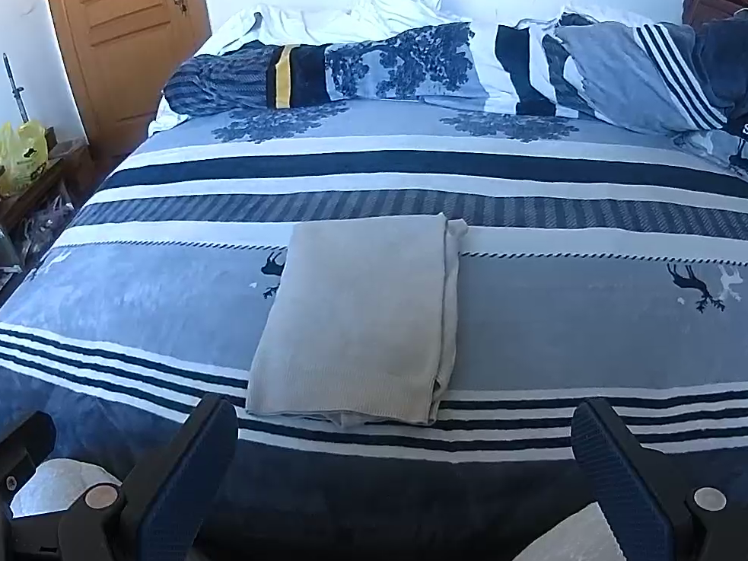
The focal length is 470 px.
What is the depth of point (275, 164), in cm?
95.8
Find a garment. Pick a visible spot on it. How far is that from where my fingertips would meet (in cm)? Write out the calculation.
Where the fingertips would meet: at (409, 399), depth ≈ 12.9 cm
Garment: at (360, 328), depth ≈ 52.9 cm
Ahead = object depth − fingertip depth = 52.9 − 12.9 = 40.0 cm
Right of the fingertips ≈ -5.3 cm
Down from the fingertips ≈ 2.9 cm
Straight-line distance = √(ahead² + right² + down²) = √(40.0² + (-5.3)² + 2.9²) = 40.5 cm
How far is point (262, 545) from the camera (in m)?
0.420
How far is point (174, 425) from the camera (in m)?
0.469
